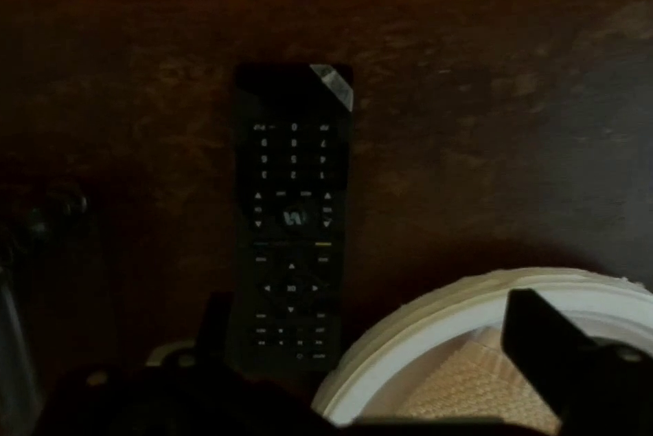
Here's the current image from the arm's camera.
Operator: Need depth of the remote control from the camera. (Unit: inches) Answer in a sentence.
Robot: The distance from the camera to the remote control comes out to 9.1 inches.
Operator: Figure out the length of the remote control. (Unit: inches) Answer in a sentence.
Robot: From one end to the other, the remote control is roughly 6.3 inches.
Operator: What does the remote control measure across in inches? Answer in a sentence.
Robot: The width of the remote control is 2.1 inches.
